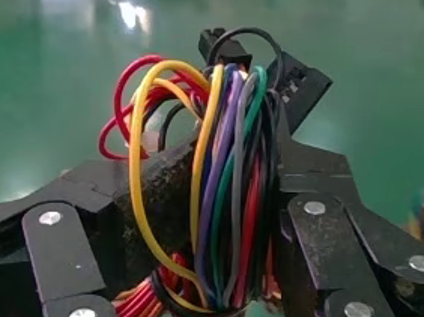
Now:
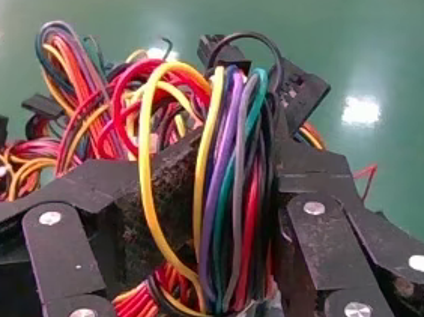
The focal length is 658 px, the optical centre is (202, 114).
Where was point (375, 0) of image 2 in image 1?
out of view
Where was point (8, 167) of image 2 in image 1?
hidden
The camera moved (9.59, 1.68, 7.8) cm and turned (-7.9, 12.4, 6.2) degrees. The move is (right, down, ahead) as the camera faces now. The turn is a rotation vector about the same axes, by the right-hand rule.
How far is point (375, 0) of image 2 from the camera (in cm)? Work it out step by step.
Same point in image 1: out of view, so can't triangulate
Depth by eye ≈ 299.0 cm
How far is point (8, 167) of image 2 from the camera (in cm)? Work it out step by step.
Same point in image 1: hidden, so can't triangulate
Depth by eye ≈ 41.7 cm
